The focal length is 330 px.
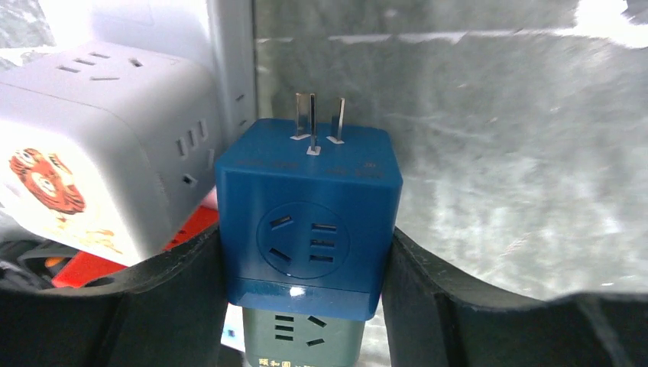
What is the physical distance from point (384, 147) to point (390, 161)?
12 millimetres

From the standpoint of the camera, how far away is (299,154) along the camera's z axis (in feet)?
0.388

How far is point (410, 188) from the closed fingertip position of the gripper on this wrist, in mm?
56

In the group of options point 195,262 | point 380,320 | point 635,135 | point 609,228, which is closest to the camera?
point 195,262

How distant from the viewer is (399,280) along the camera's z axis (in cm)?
10.5

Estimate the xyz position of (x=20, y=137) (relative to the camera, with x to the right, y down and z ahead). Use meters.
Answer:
(-0.078, -0.012, 0.084)

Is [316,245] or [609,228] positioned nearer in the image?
[316,245]

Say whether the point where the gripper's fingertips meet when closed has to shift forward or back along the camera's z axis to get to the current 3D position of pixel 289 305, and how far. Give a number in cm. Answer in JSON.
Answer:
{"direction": "back", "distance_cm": 2.4}

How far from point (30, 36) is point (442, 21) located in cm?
21.5

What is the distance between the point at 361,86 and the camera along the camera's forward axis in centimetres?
14.2

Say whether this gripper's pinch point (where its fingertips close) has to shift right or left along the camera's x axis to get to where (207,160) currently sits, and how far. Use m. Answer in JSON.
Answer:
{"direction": "left", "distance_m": 0.040}

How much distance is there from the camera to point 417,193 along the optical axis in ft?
0.553

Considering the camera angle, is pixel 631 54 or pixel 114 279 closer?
pixel 114 279

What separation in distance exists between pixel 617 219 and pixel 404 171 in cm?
9.5

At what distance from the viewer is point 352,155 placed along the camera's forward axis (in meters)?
0.122

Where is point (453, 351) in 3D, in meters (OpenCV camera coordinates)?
(0.025, 0.032, 0.063)

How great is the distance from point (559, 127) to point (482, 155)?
0.030 m

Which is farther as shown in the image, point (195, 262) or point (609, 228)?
point (609, 228)

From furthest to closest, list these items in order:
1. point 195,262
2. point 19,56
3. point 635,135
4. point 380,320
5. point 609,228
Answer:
point 380,320 → point 19,56 → point 609,228 → point 635,135 → point 195,262

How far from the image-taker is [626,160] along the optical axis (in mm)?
128

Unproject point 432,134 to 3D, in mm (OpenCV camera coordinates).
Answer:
(48, -23, 146)

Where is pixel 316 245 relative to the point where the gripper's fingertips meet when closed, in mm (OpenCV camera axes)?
(4, 3, -35)

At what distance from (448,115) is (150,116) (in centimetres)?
11.3

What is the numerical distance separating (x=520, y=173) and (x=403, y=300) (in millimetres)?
87

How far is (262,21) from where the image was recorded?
0.137 metres

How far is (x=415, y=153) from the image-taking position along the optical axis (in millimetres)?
155

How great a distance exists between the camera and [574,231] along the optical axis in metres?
0.155
